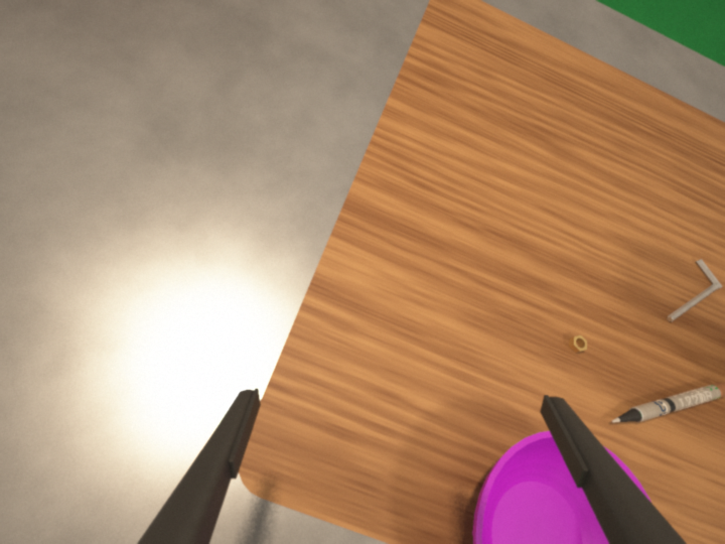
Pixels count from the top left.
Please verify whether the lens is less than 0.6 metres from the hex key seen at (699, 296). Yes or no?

yes

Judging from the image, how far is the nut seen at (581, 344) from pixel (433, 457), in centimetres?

My estimate is 12.8 centimetres.

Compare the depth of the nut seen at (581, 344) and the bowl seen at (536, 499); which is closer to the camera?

The bowl is nearer.

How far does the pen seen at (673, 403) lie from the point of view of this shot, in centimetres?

27.5 centimetres, roughly.

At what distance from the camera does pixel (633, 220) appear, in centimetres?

The depth is 34.4 centimetres.

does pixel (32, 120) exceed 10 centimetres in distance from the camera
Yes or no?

yes

